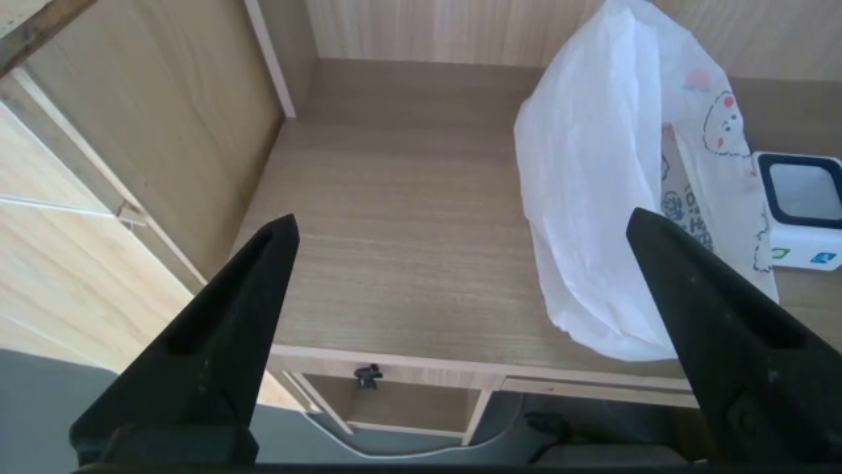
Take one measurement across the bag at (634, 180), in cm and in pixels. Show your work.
Physical size ≈ 23.1 cm
Opposite edges: (523, 206), (750, 154)
Apparent size = √((750 − 523)² + (206 − 154)²) = 233 px
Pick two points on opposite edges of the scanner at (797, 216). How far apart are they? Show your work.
Physical size ≈ 12.3 cm
Opposite edges: (797, 154), (797, 267)
Apparent size = 267 − 154 = 113 px
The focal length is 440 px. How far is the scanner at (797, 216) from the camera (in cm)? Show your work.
Depth = focal length × physical size ÷ apparent size = 440 × 12.3 ÷ 113 = 47.9 cm
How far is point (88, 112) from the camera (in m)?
0.331
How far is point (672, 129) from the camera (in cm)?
50.6
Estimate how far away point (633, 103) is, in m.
0.338
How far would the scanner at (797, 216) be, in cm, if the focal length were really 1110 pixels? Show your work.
Depth = focal length × physical size ÷ apparent size = 1110 × 12.3 ÷ 113 = 120.8 cm
